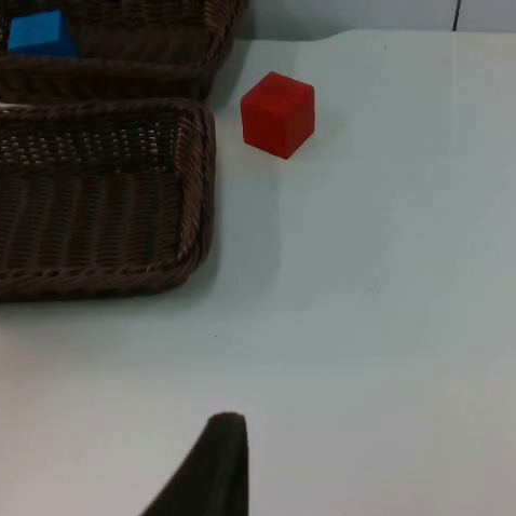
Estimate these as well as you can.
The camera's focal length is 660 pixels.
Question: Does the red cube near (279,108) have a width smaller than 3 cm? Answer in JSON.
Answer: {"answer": false}

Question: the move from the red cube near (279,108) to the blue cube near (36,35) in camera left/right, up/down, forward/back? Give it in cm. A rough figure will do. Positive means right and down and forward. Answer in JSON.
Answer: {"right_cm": -23, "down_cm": -8, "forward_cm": 6}

